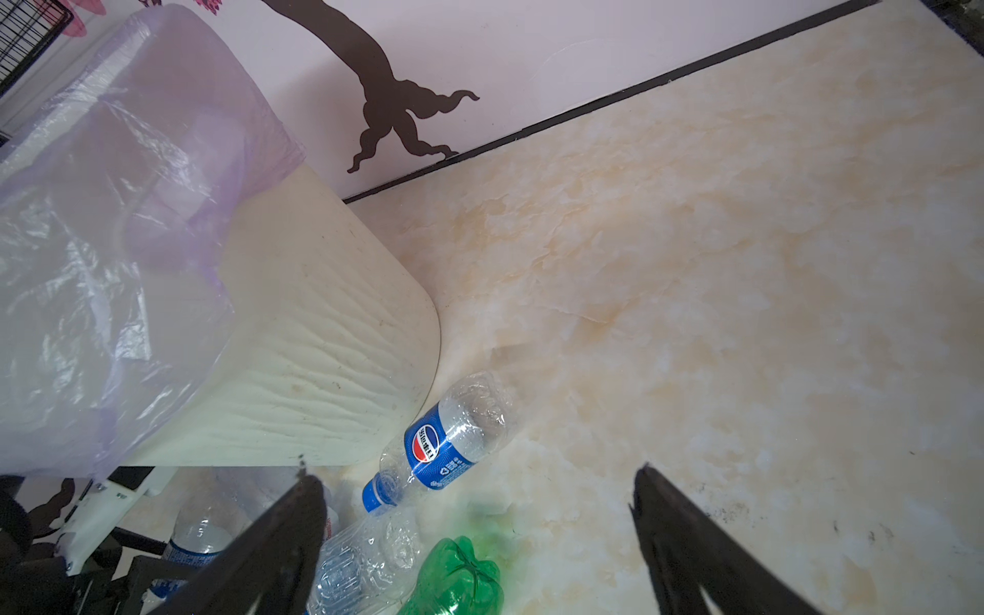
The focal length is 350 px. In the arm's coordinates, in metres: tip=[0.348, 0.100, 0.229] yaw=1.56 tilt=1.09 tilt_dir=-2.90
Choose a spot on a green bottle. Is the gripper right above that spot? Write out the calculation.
Green bottle: at (459, 588)
Going straight down, the gripper lands at: (598, 512)
Offset right in the image ≈ -0.092 m
Offset up in the image ≈ -0.041 m
Image right, in the arm's axes = (cos(yaw), sin(yaw)) = (cos(1.56), sin(1.56)) = (0.011, 1.000)
Image up, in the arm's axes = (-sin(yaw), cos(yaw)) = (-1.000, 0.011)
Move = offset right × image right + offset up × image up = -0.092 × (0.011, 1.000) + (-0.041) × (-1.000, 0.011) = (0.040, -0.092) m
Target = tip + move = (0.348, 0.100) + (0.040, -0.092) = (0.388, 0.008) m
Length of the move = √(0.040² + (-0.092)²) = 0.100 m
Lined up (within 0.02 m)? 0.100 ≥ 0.02, so no
